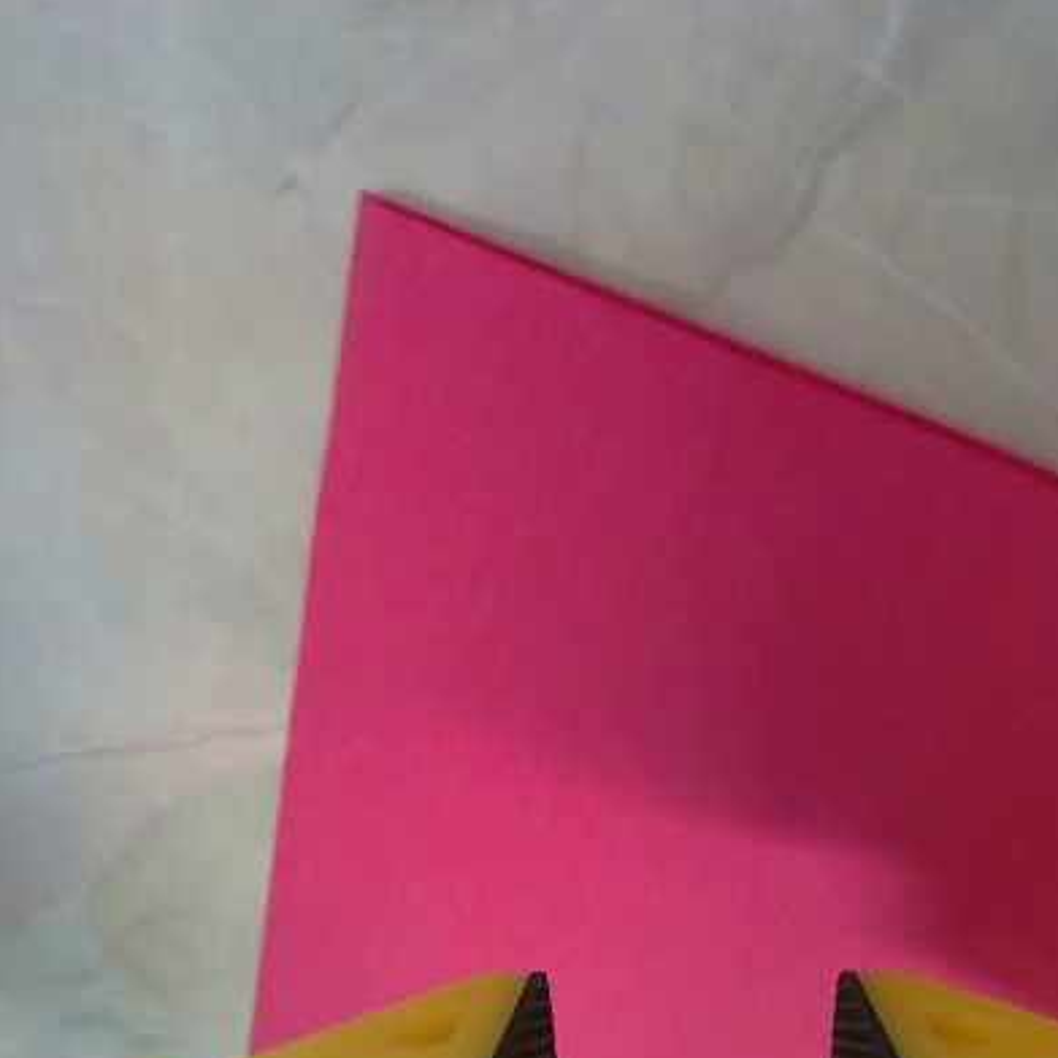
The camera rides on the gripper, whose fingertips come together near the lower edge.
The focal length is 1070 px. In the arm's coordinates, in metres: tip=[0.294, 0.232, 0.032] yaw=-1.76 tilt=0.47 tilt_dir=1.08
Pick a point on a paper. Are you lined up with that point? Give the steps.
Paper: at (721, 688)
Spot straight below the gripper: (778, 903)
Error right in the picture ≈ -0.006 m
Error up in the picture ≈ 0.023 m
Picture right, in the arm's axes = (cos(yaw), sin(yaw)) = (cos(-1.76), sin(-1.76)) = (-0.188, -0.982)
Picture up, in the arm's axes = (-sin(yaw), cos(yaw)) = (0.982, -0.188)
Move = error right * picture right + error up * picture up = -0.006 * (-0.188, -0.982) + 0.023 * (0.982, -0.188) = (0.024, 0.002) m
New position = tip + move = (0.294, 0.232) + (0.024, 0.002) = (0.318, 0.234) m
Distance to move = sqrt(0.024^2 + 0.002^2) = 0.024 m
Lined up (within 0.02 m)? 0.024 >= 0.02, so no
